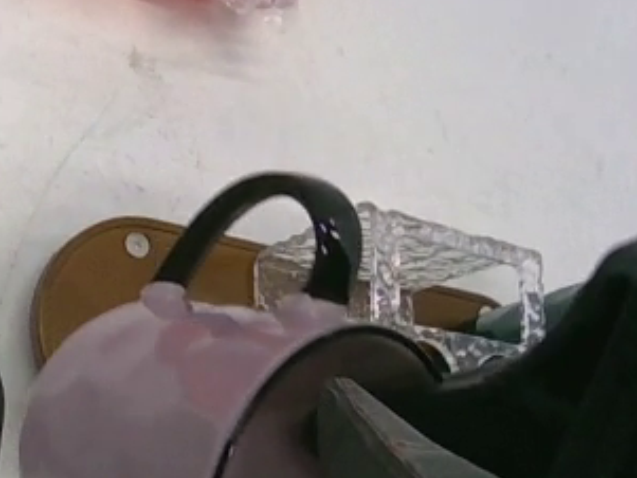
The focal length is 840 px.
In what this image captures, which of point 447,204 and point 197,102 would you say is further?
point 447,204

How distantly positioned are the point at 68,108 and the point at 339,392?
0.29 metres

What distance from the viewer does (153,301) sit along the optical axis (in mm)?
218

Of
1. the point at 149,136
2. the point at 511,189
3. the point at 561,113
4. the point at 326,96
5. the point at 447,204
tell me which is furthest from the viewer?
the point at 561,113

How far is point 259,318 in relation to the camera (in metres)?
0.20

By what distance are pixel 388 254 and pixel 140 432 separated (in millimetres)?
174

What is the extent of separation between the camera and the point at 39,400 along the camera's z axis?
8.22 inches

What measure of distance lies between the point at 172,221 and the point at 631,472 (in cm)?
28.4

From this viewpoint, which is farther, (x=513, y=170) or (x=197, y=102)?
(x=513, y=170)

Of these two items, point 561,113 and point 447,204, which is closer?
point 447,204

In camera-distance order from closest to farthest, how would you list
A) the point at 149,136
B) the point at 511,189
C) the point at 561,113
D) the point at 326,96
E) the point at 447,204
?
the point at 149,136 → the point at 326,96 → the point at 447,204 → the point at 511,189 → the point at 561,113

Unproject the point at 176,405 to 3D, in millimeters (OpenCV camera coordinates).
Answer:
(-30, 36, 175)

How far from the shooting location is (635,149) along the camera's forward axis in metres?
0.70

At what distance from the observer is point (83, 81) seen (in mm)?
394

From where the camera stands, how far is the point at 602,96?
69.5cm

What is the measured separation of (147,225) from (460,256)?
137 mm

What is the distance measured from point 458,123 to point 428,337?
10.20 inches

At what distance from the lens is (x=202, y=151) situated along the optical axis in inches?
16.88

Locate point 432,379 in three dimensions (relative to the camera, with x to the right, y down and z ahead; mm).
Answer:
(28, 35, 211)

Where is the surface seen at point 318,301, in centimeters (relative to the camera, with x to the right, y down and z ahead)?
(0.0, 1.5, 19.7)

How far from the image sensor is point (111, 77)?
1.329 ft

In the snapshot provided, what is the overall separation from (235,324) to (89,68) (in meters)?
0.25

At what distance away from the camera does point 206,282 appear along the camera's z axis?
37.6 cm
